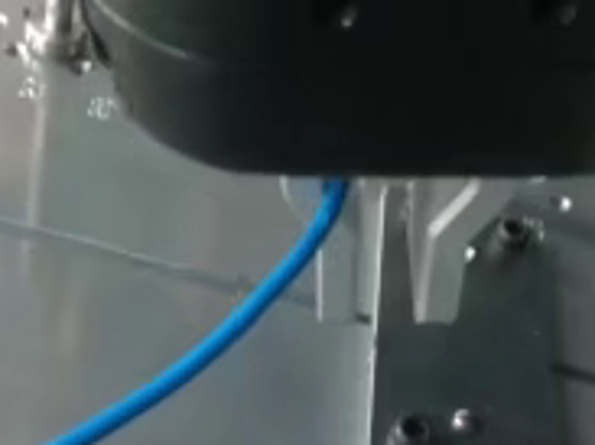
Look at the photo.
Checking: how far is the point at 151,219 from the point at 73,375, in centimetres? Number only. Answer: 5.6
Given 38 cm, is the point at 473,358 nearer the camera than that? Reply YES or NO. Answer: YES
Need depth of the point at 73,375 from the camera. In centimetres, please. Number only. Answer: 23.1
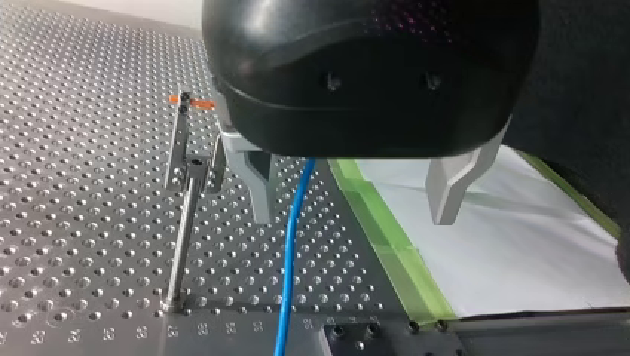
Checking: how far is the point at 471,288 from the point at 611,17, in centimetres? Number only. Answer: 54.1
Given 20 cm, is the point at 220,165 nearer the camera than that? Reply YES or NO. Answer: NO
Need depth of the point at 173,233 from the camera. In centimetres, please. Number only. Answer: 38.7
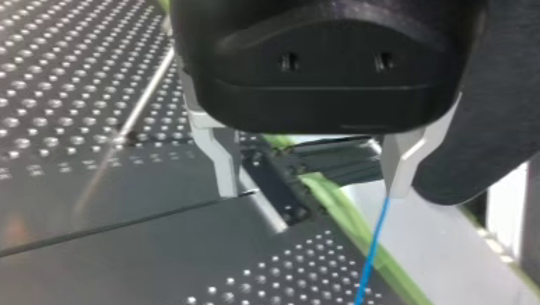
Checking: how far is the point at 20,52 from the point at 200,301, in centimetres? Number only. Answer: 25.6
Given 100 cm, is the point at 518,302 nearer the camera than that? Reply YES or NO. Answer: YES
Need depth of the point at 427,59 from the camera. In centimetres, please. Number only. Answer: 7.8
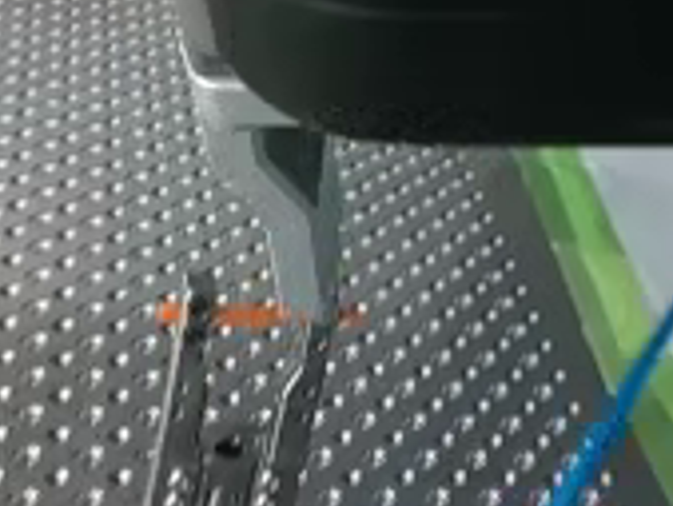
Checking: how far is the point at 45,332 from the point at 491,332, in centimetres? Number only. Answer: 18.4
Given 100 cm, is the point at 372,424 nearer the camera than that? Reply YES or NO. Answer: YES
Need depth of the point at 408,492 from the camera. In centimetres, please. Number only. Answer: 43.5
